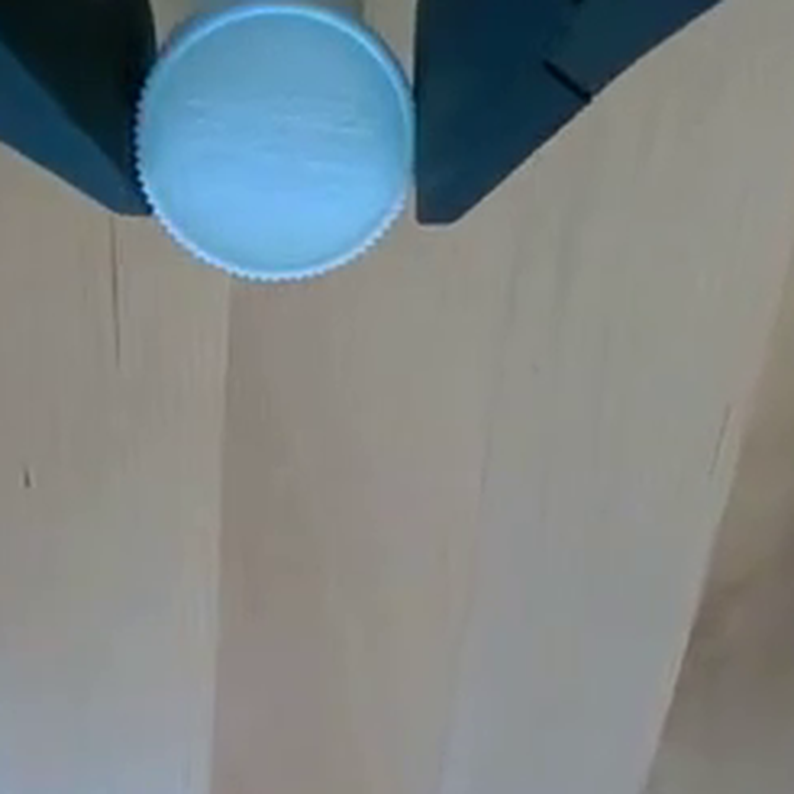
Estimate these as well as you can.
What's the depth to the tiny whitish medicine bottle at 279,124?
I'd say 9.6cm.
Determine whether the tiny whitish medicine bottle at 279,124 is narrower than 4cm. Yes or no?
yes
